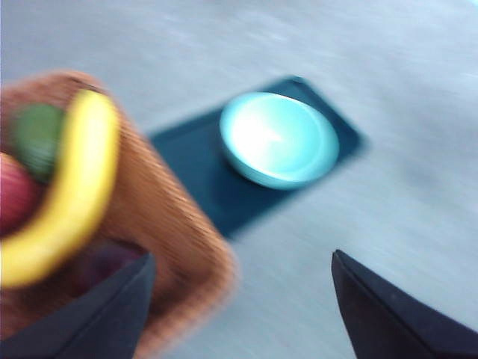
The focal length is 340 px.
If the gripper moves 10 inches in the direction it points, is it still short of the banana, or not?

no

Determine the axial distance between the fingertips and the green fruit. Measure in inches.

7.8 inches

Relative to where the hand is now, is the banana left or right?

left

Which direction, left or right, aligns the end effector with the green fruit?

left

